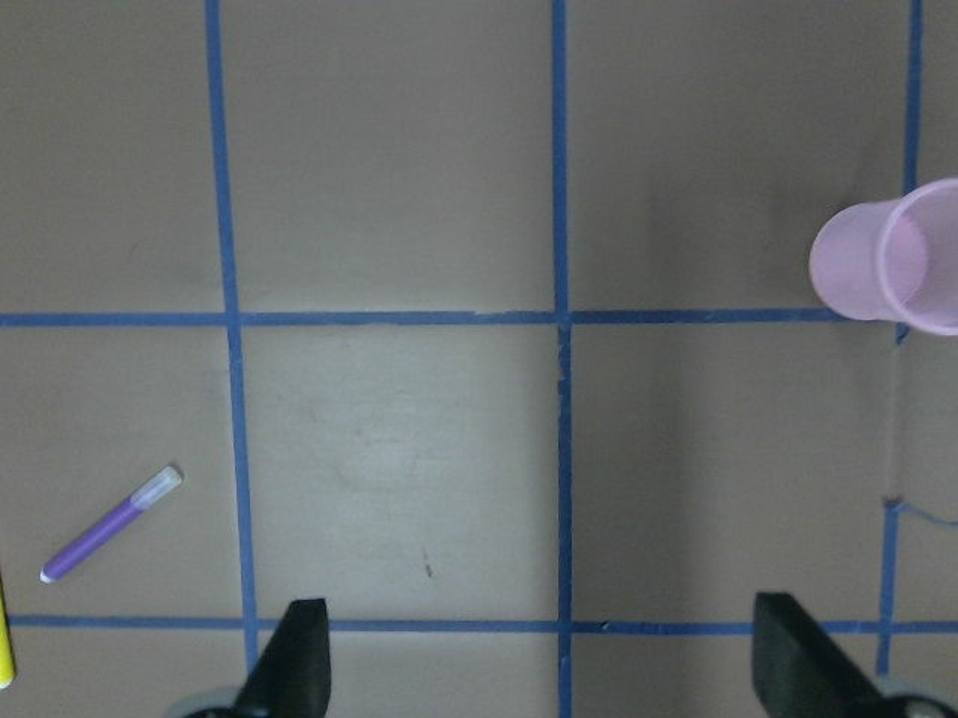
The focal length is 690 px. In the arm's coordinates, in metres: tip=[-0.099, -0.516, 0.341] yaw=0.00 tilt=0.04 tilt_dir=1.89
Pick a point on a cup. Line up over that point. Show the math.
Cup: pixel (859, 275)
Going straight down, the gripper lands at: (510, 403)
Offset right in the image: about 0.211 m
Offset up in the image: about 0.084 m
Image right, in the arm's axes = (cos(yaw), sin(yaw)) = (cos(0.00), sin(0.00)) = (1.000, 0.000)
Image up, in the arm's axes = (-sin(yaw), cos(yaw)) = (0.000, 1.000)
Move = offset right * image right + offset up * image up = 0.211 * (1.000, 0.000) + 0.084 * (0.000, 1.000) = (0.211, 0.084) m
Goal = tip + move = (-0.099, -0.516) + (0.211, 0.084) = (0.112, -0.432) m
Length of the move = sqrt(0.211^2 + 0.084^2) = 0.227 m
Lined up already (within 0.02 m)? 0.227 >= 0.02, so no
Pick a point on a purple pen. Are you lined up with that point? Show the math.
Purple pen: pixel (168, 479)
Going straight down, the gripper lands at: (510, 403)
Offset right in the image: about -0.256 m
Offset up in the image: about -0.051 m
Image right, in the arm's axes = (cos(yaw), sin(yaw)) = (cos(0.00), sin(0.00)) = (1.000, 0.000)
Image up, in the arm's axes = (-sin(yaw), cos(yaw)) = (0.000, 1.000)
Move = offset right * image right + offset up * image up = -0.256 * (1.000, 0.000) + (-0.051) * (0.000, 1.000) = (-0.256, -0.051) m
Goal = tip + move = (-0.099, -0.516) + (-0.256, -0.051) = (-0.355, -0.567) m
Length of the move = sqrt((-0.256)^2 + (-0.051)^2) = 0.261 m
Lined up (within 0.02 m)? 0.261 >= 0.02, so no
